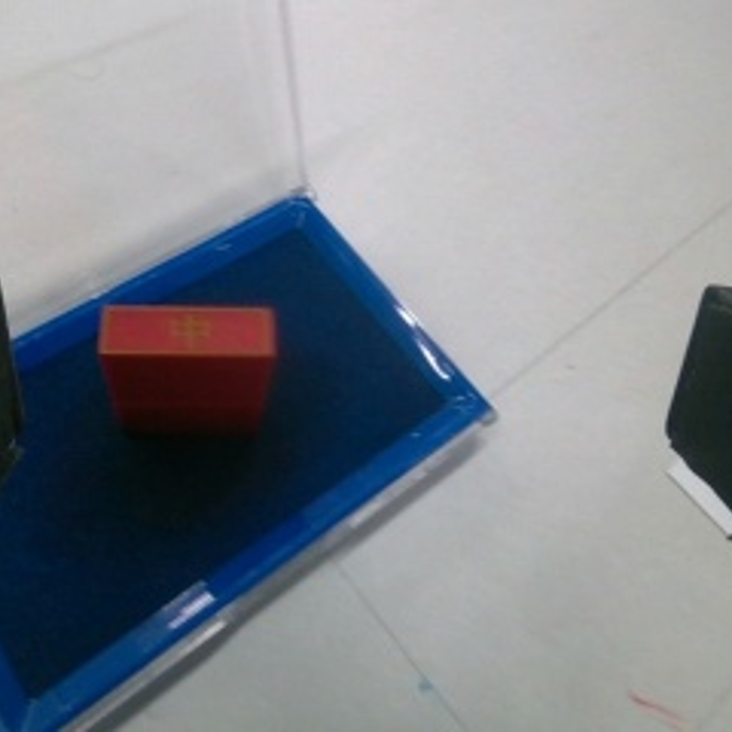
Operator: From the camera's point of view, which is nearer: the open case at (446,401) or the small red block at (190,367)?
Robot: the small red block
Operator: Ignore everything else; how wide is the small red block at (190,367)? A rough figure will do.
Robot: about 33 mm
Operator: What's the as-the-crow-flies distance from the open case at (446,401) to the small red block at (190,367)? A rough figure will do.
Robot: about 72 mm
